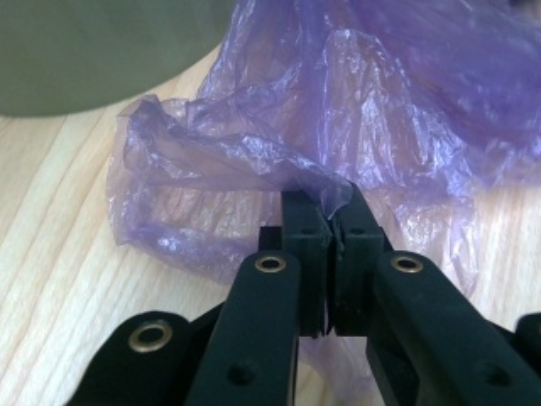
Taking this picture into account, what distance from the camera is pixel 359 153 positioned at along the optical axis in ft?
0.357

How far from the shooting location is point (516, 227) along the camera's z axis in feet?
0.353

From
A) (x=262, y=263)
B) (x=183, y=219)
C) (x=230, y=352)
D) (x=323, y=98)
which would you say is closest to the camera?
(x=230, y=352)

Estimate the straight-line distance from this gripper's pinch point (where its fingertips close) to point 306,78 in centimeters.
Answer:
5.3

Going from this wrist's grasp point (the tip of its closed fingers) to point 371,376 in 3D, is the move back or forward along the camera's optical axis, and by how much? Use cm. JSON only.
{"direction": "back", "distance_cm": 3.0}

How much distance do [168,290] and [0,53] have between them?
0.288ft

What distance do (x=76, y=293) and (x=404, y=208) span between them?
3.87 inches

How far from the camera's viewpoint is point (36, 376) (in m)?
0.103

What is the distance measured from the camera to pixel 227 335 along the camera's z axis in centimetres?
5.8

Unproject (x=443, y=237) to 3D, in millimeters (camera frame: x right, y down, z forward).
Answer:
(45, 9, 93)

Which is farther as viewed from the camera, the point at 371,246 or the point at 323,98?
the point at 323,98

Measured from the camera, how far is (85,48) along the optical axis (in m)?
0.119

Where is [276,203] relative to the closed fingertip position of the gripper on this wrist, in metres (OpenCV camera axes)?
(-0.013, -0.007, -0.012)

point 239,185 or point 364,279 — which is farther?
point 239,185

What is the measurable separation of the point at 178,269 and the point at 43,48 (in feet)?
0.265

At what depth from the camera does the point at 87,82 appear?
0.129 m

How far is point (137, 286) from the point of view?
11.1cm

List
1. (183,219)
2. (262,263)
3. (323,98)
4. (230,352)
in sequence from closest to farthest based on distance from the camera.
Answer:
(230,352), (262,263), (183,219), (323,98)

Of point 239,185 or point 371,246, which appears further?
point 239,185

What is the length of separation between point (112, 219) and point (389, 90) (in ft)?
0.315

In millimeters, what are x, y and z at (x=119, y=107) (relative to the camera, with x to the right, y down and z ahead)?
(-55, -35, 137)

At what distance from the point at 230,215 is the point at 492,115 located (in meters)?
0.082

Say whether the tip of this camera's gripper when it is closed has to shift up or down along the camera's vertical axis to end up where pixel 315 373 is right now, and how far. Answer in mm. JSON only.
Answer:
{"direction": "down", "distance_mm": 32}

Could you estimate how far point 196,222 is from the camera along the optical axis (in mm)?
100

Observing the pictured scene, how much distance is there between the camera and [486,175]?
9.9cm

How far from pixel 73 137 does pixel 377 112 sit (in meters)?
0.108

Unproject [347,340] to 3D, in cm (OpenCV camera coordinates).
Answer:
(1.8, 3.2, 8.5)
